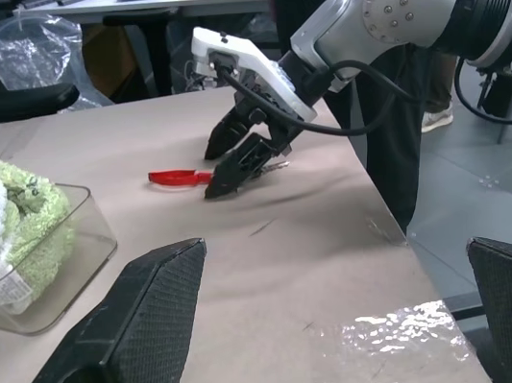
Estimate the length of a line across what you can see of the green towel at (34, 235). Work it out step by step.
Actual size ≈ 9.5 cm
Endpoints: (34, 175), (34, 300)
Apparent size = 300 - 175 = 125 px
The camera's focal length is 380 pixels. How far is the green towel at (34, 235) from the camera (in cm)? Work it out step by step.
Depth = focal length * actual size / apparent size = 380 * 9.5 / 125 = 28.9 cm
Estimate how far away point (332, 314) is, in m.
0.248
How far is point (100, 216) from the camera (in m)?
0.334
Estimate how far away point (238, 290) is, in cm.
27.1
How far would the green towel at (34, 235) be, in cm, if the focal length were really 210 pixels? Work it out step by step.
Depth = focal length * actual size / apparent size = 210 * 9.5 / 125 = 16.0 cm
